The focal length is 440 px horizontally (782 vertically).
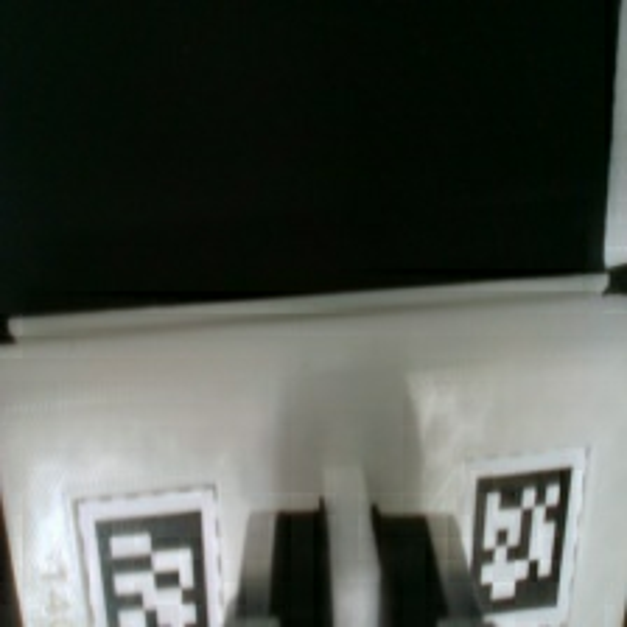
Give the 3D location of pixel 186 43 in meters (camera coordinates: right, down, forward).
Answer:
(-0.028, -0.032, 0.095)

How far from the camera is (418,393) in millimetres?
84

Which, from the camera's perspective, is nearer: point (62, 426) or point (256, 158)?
point (62, 426)

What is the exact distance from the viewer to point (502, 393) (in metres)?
0.09

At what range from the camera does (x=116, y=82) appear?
0.10 meters

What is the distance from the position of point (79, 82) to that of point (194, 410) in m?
0.05

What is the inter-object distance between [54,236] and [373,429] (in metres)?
0.08

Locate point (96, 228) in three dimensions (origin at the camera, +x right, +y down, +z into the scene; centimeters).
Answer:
(-5.1, -1.0, 10.1)

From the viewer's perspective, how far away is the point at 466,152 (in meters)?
0.10

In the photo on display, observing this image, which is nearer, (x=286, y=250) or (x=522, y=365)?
(x=522, y=365)

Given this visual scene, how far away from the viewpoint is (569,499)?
0.295 feet

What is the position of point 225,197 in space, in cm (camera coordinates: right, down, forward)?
(-2.2, -1.5, 10.3)

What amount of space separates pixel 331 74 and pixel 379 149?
15mm

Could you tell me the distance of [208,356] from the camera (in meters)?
0.08

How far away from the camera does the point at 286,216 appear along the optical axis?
0.10 metres

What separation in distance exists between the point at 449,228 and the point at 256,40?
0.170ft

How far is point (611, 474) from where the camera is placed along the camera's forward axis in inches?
3.58

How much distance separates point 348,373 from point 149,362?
0.118 feet

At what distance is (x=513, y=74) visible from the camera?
0.10 meters
